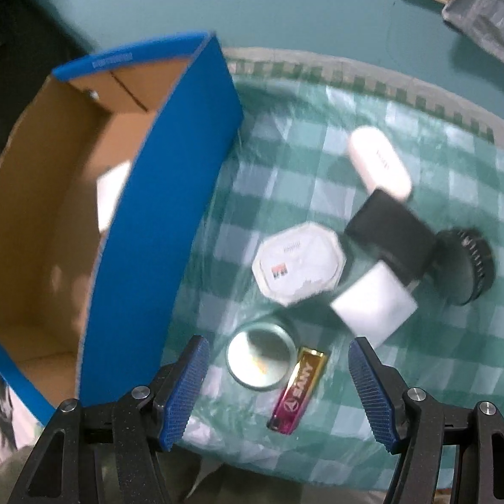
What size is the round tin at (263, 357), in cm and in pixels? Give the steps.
Actual size ≈ 3.9 cm
Edges: (237, 331), (284, 378)
Size in the image = √((284 − 237)² + (378 − 331)²) = 66 px
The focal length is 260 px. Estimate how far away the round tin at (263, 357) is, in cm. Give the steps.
Depth = focal length × actual size / size in the image = 260 × 3.9 / 66 = 15.4 cm
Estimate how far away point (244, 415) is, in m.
0.21
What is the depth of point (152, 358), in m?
0.20
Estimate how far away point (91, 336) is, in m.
0.11
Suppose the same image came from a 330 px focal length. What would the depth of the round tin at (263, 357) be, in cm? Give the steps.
Depth = focal length × actual size / size in the image = 330 × 3.9 / 66 = 19.5 cm
